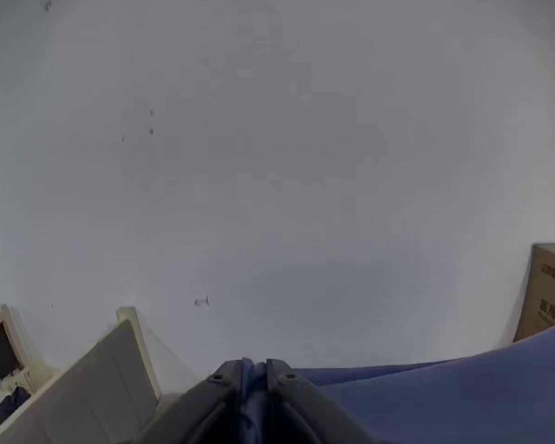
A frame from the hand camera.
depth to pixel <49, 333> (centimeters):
81
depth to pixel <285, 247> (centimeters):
74
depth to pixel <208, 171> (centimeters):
72
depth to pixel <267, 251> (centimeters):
74
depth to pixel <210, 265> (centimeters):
75
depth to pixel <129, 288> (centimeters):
77
